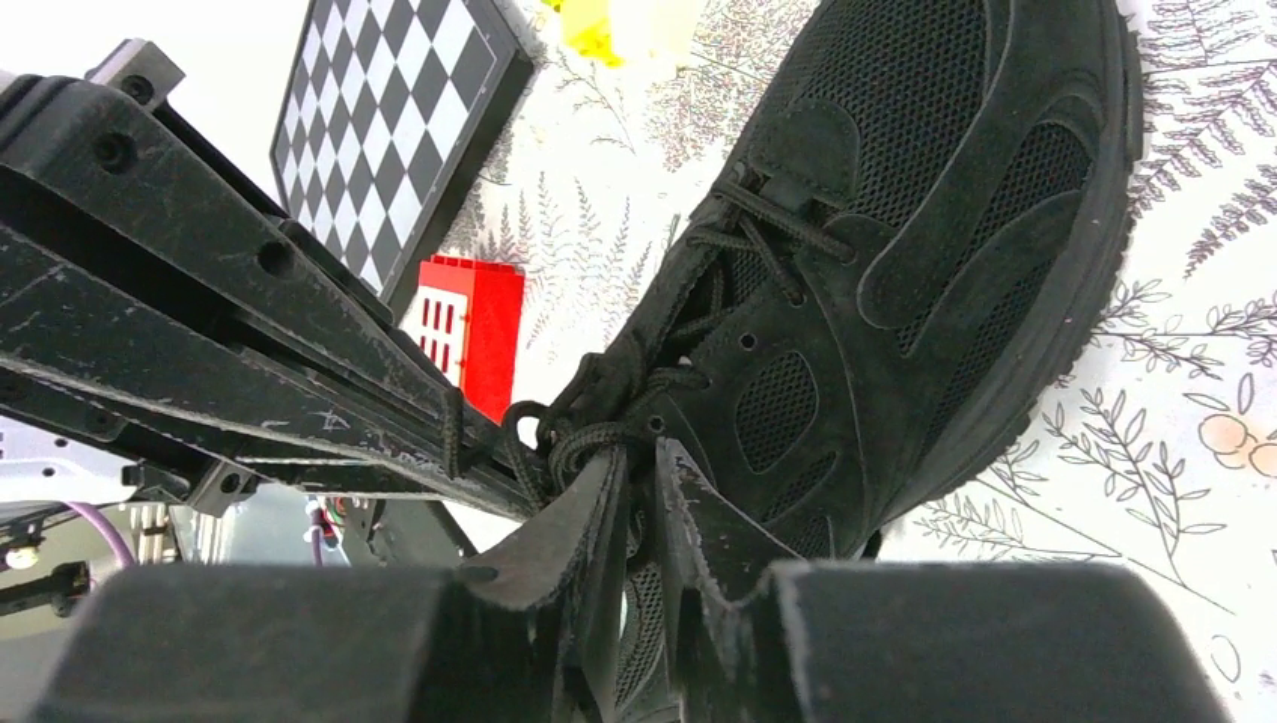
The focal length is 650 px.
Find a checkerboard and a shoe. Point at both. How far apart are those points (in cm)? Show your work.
Checkerboard: pixel (410, 67), depth ~ 42.0 cm
Shoe: pixel (866, 312), depth ~ 15.3 cm
Offset across the image ~ 27.4 cm
Depth offset = 42.0 - 15.3 = 26.7 cm
Straight-line distance = sqrt(offset across the image**2 + depth offset**2) = sqrt(27.4**2 + 26.7**2) = 38.3 cm
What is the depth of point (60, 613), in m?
1.230
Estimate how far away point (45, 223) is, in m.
0.118
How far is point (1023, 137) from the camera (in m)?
0.142
